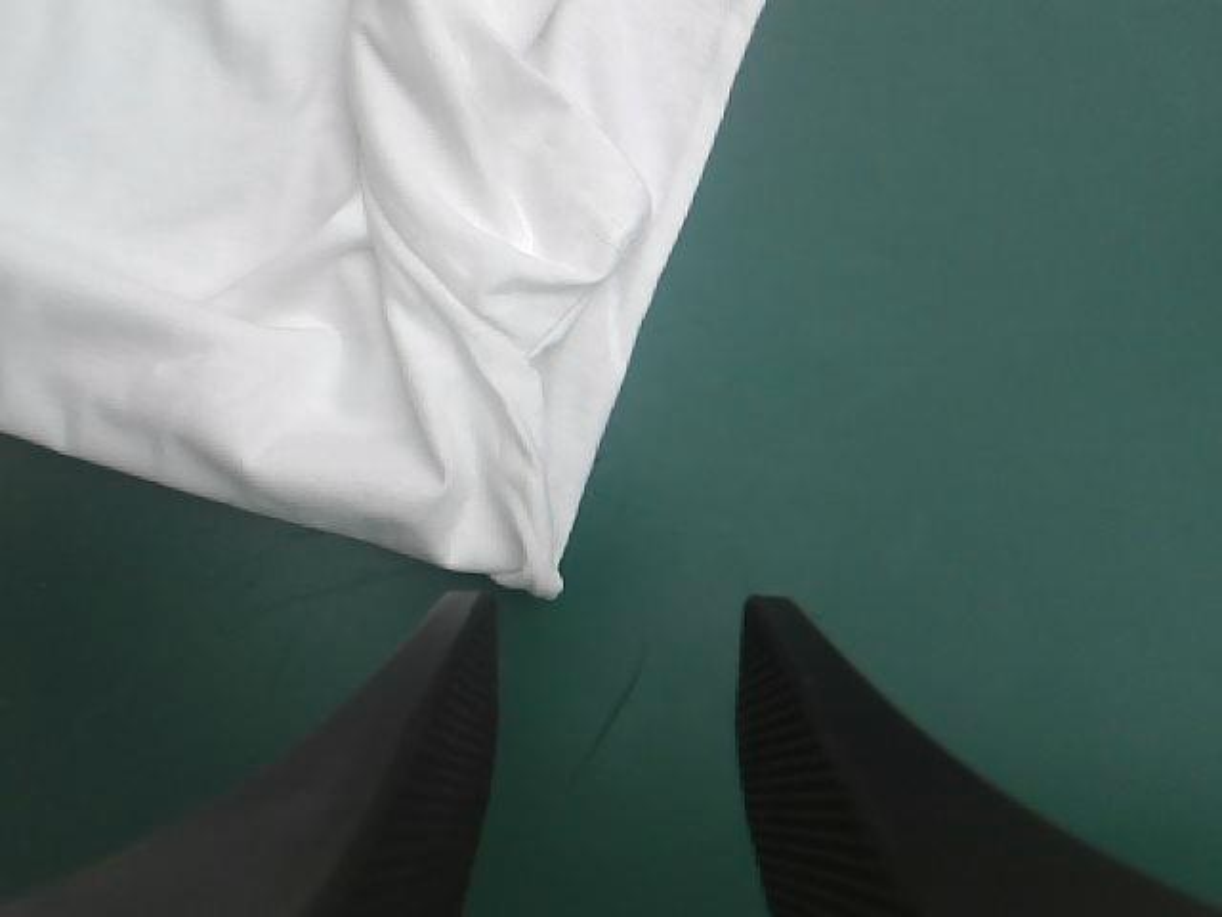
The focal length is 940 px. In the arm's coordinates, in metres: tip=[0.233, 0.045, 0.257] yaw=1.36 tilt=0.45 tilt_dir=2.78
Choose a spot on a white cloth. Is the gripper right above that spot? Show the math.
White cloth: at (333, 249)
Where the gripper would land: (568, 558)
Error right in the image ≈ -0.074 m
Error up in the image ≈ 0.094 m
Image right, in the arm's axes = (cos(yaw), sin(yaw)) = (cos(1.36), sin(1.36)) = (0.209, 0.978)
Image up, in the arm's axes = (-sin(yaw), cos(yaw)) = (-0.978, 0.209)
Move = error right × image right + error up × image up = -0.074 × (0.209, 0.978) + 0.094 × (-0.978, 0.209) = (-0.107, -0.053) m
Goal = tip + move = (0.233, 0.045) + (-0.107, -0.053) = (0.126, -0.008) m
Distance to move = √((-0.107)² + (-0.053)²) = 0.119 m
Lined up (within 0.02 m)? 0.119 ≥ 0.02, so no
